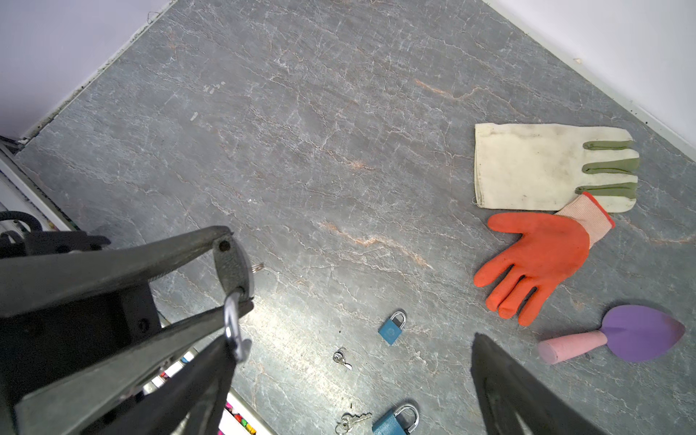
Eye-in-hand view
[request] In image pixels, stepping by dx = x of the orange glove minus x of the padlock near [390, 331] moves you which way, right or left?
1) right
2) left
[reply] 1
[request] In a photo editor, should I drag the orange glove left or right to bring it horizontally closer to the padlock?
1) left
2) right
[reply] 1
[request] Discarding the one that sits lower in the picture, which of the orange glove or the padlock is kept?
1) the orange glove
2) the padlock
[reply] 1
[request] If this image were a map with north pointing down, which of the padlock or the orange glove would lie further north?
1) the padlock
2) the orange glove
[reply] 1
